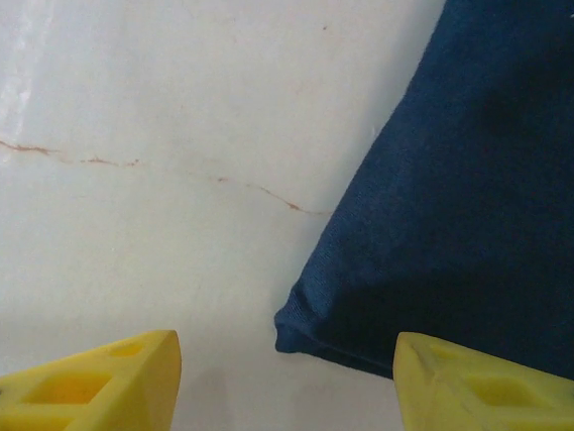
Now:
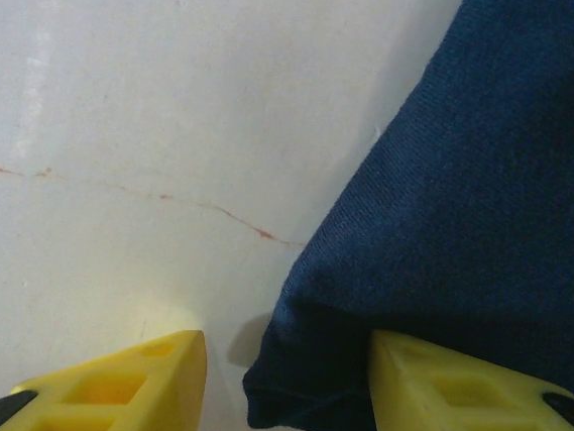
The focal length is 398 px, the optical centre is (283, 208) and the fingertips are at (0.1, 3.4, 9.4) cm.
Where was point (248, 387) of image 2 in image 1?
[277, 321]
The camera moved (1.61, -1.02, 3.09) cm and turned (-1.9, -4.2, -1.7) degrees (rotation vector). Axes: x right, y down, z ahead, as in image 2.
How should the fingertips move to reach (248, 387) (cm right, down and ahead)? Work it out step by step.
Same point in image 1: (277, 321)
Lens distortion: small
Corrected for the turn = (277, 321) rotated by (1.9, 4.2, 1.7) degrees = (303, 307)
Shift in y = 307 - 387 = -80 px
Pixels from centre = 307 - 208 = 99 px
Depth = (focal length · move down - pixels from centre · move ahead) / shift = (398 · (-1.02) - 99 · 3.09) / (-80) = (-405.96 - 305.91) / (-80) = -711.87 / (-80) = 8.9 cm
Right of the camera = (x - centre x) · depth / focal length = (248 - 283) · 8.9 / 398 = -0.8 cm
Down from the camera = (y - centre y) · depth / focal length = (387 - 208) · 8.9 / 398 = 4.0 cm
From the fingertips = (right, down, depth) - fingertips = (-0.8, 4.0, 8.9) - (0.1, 3.4, 9.4) = (-0.9, 0.6, -0.5) cm
Between the fingers? yes
